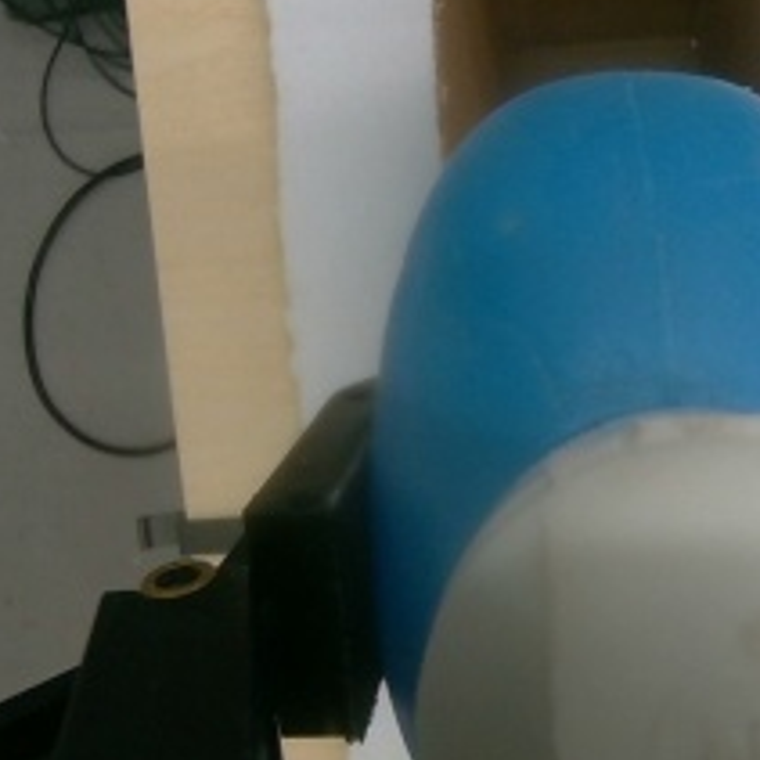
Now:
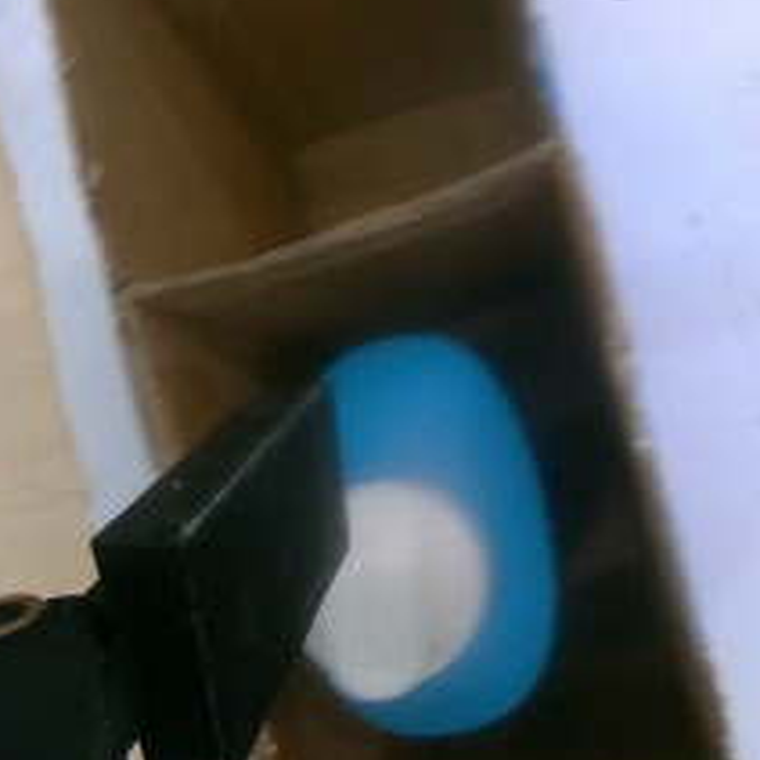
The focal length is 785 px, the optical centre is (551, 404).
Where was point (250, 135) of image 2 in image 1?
[490, 44]
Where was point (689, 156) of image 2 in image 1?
out of view
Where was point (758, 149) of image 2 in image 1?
out of view
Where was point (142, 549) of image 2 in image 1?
on the gripper
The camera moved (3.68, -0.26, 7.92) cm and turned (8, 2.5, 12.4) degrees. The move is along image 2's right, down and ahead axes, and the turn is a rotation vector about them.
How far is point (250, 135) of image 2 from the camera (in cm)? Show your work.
Match in image 1: (490, 44)
Lens distortion: small
With the camera's turn undone = (490, 44) rotated by (-8, -2.5, -12.4) degrees = (398, 191)
Parallax in x = 398 - 250 = 148 px
Pixels from centre = 398 - 551 = -153 px
Depth = (focal length · move right - pixels from centre · move ahead) / parallax = (785 · 3.68 - (-153) · 7.92) / 148 = (2888.8 - (-1211.76)) / 148 = 4100.56 / 148 = 27.7 cm
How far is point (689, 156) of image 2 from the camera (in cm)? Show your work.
Match in image 1: out of view, so can't triangulate
Depth ≈ 32.3 cm
